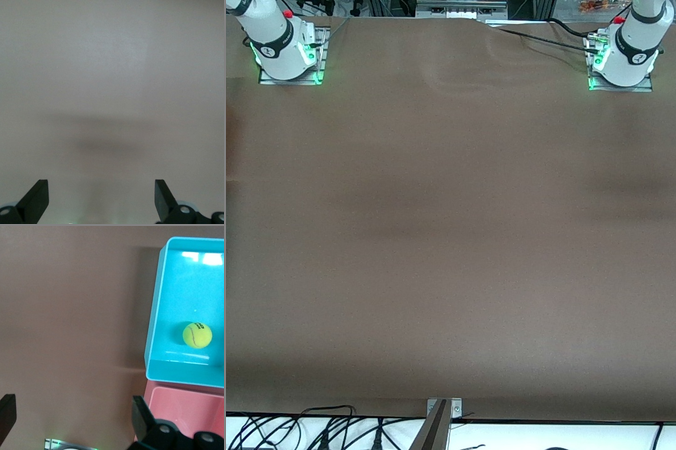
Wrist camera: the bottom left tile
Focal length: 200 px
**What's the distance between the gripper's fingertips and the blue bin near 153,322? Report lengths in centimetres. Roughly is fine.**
Approx. 34 centimeters

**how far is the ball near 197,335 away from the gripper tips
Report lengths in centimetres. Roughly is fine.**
Approx. 41 centimeters

